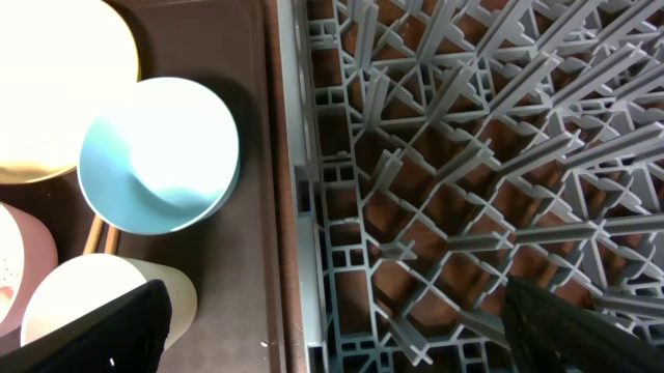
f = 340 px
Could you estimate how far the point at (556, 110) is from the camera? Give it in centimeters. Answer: 27.7 cm.
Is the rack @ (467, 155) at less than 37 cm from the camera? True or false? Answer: True.
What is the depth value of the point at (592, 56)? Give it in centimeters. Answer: 28.9 cm.
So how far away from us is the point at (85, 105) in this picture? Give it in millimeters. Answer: 299 mm.
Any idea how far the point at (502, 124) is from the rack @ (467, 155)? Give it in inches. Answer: 4.1 in.
